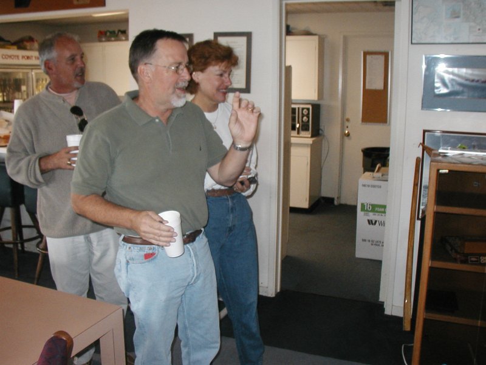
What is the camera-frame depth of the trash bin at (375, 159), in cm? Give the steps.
Edges: (362, 159), (389, 159)
Actual size parallel to the image plane ≈ 29.6 cm
Size in the image = 389 - 362 = 27 px
Focal length ≈ 460 px
Depth = focal length × actual size / size in the image = 460 × 29.6 / 27 = 504.3 cm
